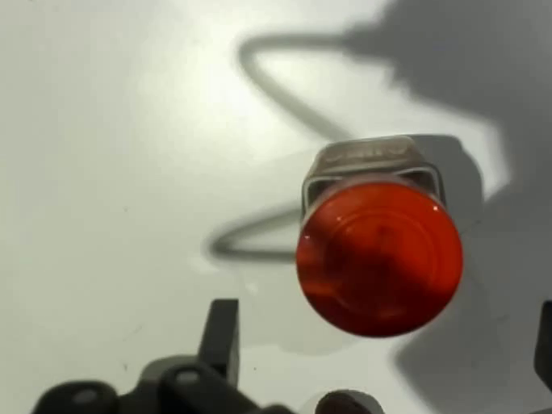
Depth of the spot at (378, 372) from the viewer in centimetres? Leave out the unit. 28.1
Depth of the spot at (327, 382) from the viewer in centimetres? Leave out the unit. 28.5
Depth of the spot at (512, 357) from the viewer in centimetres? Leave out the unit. 26.9
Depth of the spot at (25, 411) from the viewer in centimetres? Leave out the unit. 31.7
